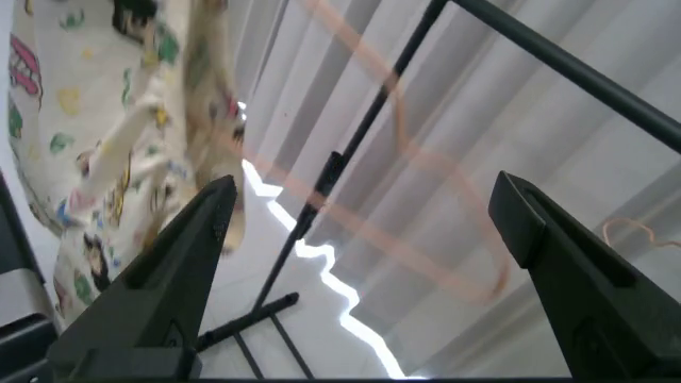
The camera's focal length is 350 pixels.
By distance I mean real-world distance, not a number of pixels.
The distance separating the spot at pixel column 351, row 318 and the spot at pixel column 549, row 54 is roughly 108.1 cm.
The camera is separated from the spot at pixel column 317, row 264 by 138.8 cm.
Of the spot at pixel column 613, row 65 and the spot at pixel column 549, row 54, the one with the larger depth is the spot at pixel column 613, row 65.
The spot at pixel column 481, row 316 has a depth from the camera of 98.7 cm.
The range from the camera to the spot at pixel column 351, row 318 is 128.2 cm.
Measured from the camera, the spot at pixel column 361, row 27 is 113.2 cm away.
